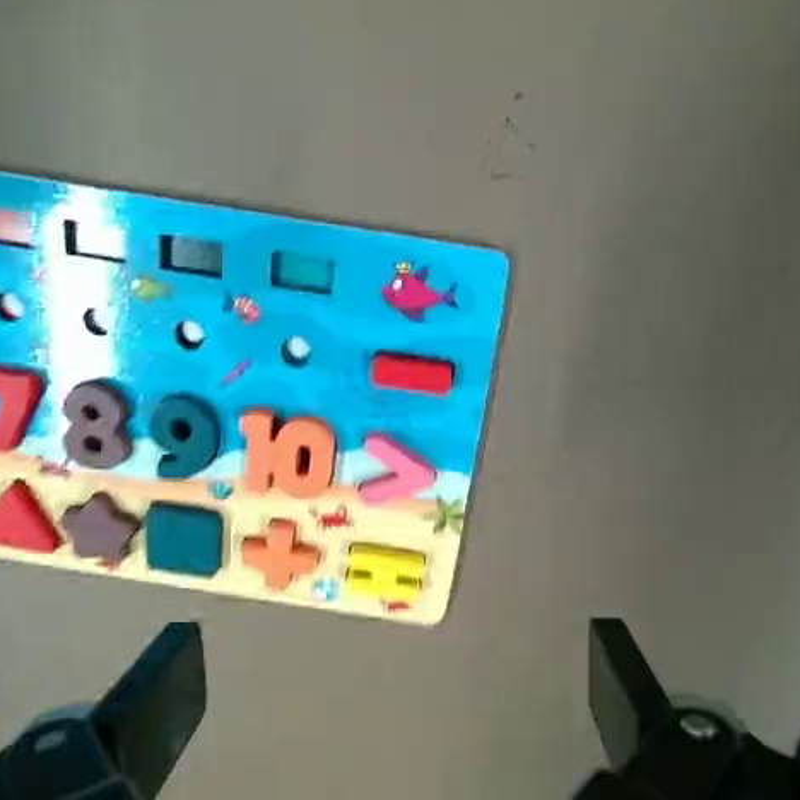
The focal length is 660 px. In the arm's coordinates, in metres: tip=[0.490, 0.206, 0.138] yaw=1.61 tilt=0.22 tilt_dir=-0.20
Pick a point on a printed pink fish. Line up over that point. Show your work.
Printed pink fish: pixel (407, 294)
Where the gripper would land: (436, 416)
Gap right in the picture ~ -0.011 m
Gap up in the picture ~ 0.052 m
Picture right, in the arm's axes = (cos(yaw), sin(yaw)) = (cos(1.61), sin(1.61)) = (-0.039, 0.999)
Picture up, in the arm's axes = (-sin(yaw), cos(yaw)) = (-0.999, -0.039)
Move = gap right * picture right + gap up * picture up = -0.011 * (-0.039, 0.999) + 0.052 * (-0.999, -0.039) = (-0.052, -0.013) m
Goal = tip + move = (0.490, 0.206) + (-0.052, -0.013) = (0.438, 0.193) m
Length of the move = sqrt((-0.052)**2 + (-0.013)**2) = 0.054 m
Already lined up (within 0.02 m)? 0.054 >= 0.02, so no
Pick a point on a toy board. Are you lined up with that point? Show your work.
Toy board: pixel (149, 388)
Where the gripper would land: (436, 416)
Gap right in the picture ~ -0.126 m
Gap up in the picture ~ 0.011 m
Picture right, in the arm's axes = (cos(yaw), sin(yaw)) = (cos(1.61), sin(1.61)) = (-0.039, 0.999)
Picture up, in the arm's axes = (-sin(yaw), cos(yaw)) = (-0.999, -0.039)
Move = gap right * picture right + gap up * picture up = -0.126 * (-0.039, 0.999) + 0.011 * (-0.999, -0.039) = (-0.006, -0.126) m
Goal = tip + move = (0.490, 0.206) + (-0.006, -0.126) = (0.484, 0.080) m
Length of the move = sqrt((-0.006)**2 + (-0.126)**2) = 0.126 m
Lined up (within 0.02 m)? 0.126 >= 0.02, so no
